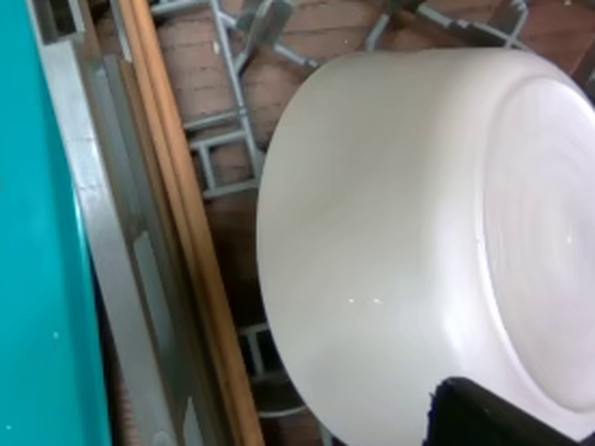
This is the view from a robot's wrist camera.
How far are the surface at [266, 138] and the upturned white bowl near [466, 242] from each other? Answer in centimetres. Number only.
12.9
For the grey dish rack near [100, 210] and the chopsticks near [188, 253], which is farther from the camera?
chopsticks
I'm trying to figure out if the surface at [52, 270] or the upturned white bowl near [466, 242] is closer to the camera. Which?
upturned white bowl near [466, 242]
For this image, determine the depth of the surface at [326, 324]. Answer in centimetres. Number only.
17.0
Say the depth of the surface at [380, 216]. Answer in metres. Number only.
0.159
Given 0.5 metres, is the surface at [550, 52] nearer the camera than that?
Yes.
